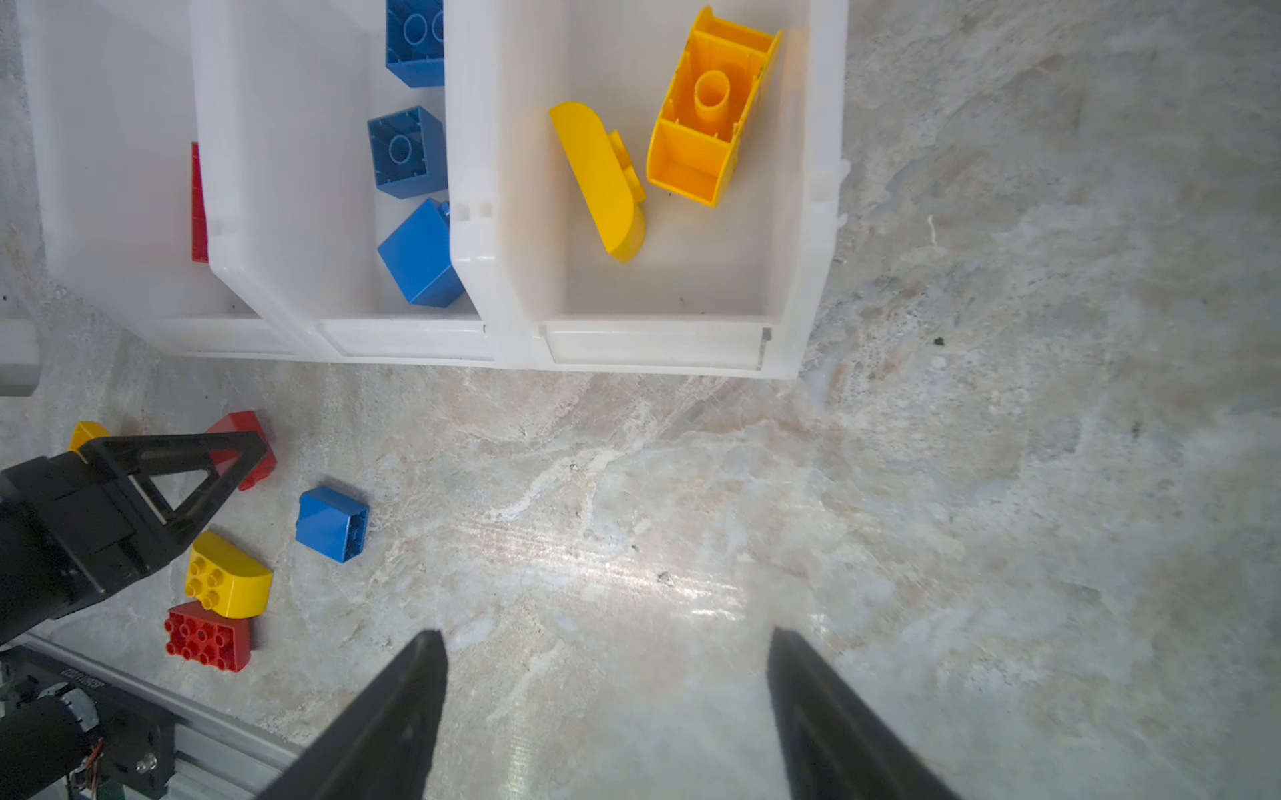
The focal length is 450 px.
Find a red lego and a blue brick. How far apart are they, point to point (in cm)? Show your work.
Red lego: at (211, 640), depth ≈ 31.3 cm
Blue brick: at (415, 248), depth ≈ 21.9 cm
Offset across the image ≈ 29.1 cm
Depth offset = 31.3 − 21.9 = 9.4 cm
Distance = √(offset across the image² + depth offset²) = √(29.1² + 9.4²) = 30.6 cm
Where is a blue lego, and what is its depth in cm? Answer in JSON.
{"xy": [407, 135], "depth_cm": 23.7}
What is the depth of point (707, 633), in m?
0.238
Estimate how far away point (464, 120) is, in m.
0.159
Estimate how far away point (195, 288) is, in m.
0.281
